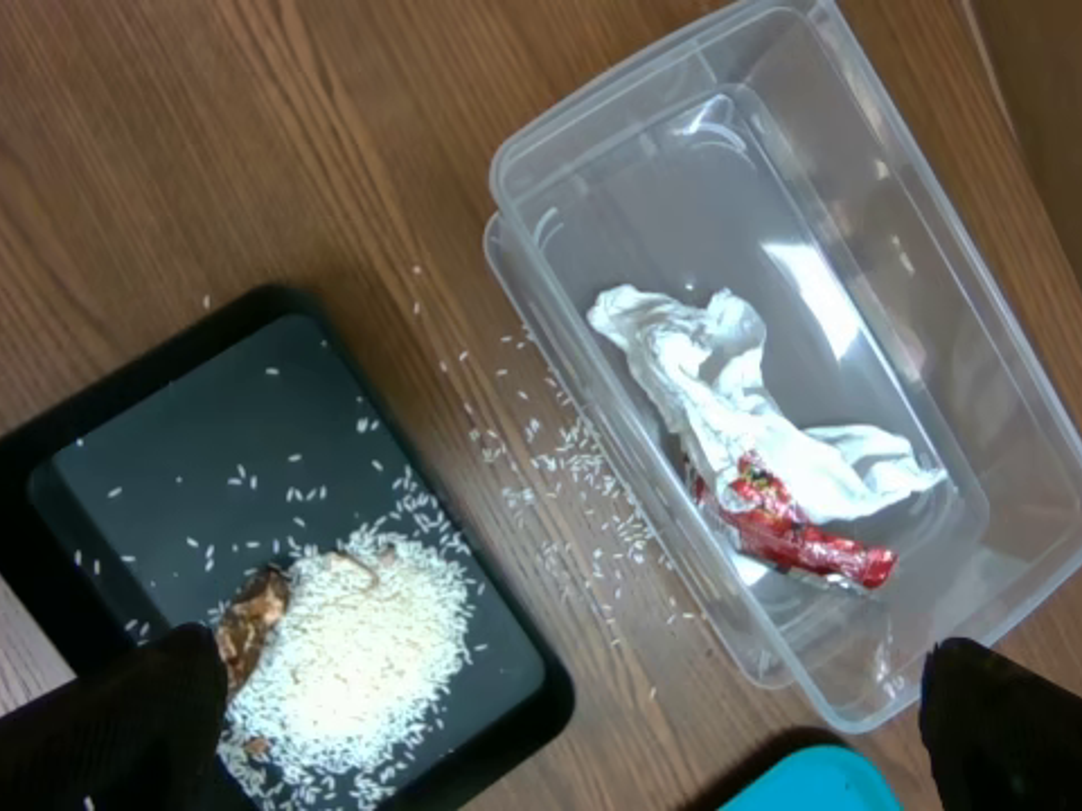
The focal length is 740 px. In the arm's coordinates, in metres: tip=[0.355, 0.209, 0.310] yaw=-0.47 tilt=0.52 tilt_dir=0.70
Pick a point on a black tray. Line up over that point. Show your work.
Black tray: at (102, 485)
Going straight down, the gripper lands at: (452, 478)
Offset right in the image ≈ -0.176 m
Offset up in the image ≈ -0.002 m
Image right, in the arm's axes = (cos(yaw), sin(yaw)) = (cos(-0.47), sin(-0.47)) = (0.892, -0.453)
Image up, in the arm's axes = (-sin(yaw), cos(yaw)) = (0.453, 0.892)
Move = offset right * image right + offset up * image up = -0.176 * (0.892, -0.453) + (-0.002) * (0.453, 0.892) = (-0.158, 0.078) m
Target = tip + move = (0.355, 0.209) + (-0.158, 0.078) = (0.197, 0.287) m
Distance to move = sqrt((-0.158)^2 + 0.078^2) = 0.176 m
Already lined up (within 0.02 m)? 0.176 >= 0.02, so no
